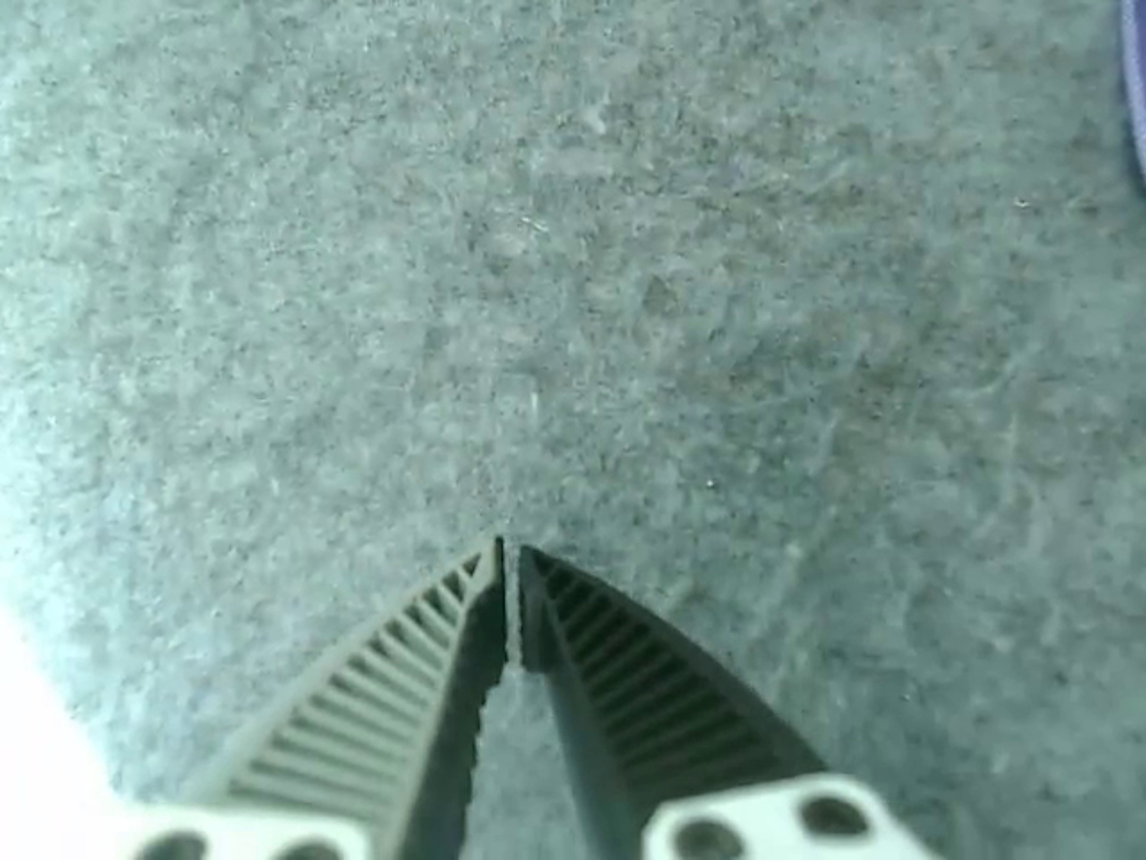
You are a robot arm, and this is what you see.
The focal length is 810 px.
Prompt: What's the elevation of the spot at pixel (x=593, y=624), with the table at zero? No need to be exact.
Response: It's 41 millimetres up.

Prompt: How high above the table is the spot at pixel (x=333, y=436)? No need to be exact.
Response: It's 0 millimetres up.

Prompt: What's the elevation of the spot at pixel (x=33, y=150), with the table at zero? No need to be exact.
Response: Its height is 0 millimetres.

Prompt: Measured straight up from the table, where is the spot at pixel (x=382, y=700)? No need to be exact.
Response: It's 58 millimetres up.

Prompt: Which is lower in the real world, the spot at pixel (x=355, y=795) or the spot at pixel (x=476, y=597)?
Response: It's the spot at pixel (x=476, y=597).

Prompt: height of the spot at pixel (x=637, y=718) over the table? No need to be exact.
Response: It's 58 millimetres up.

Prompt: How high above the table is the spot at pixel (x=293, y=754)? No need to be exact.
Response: Its height is 66 millimetres.

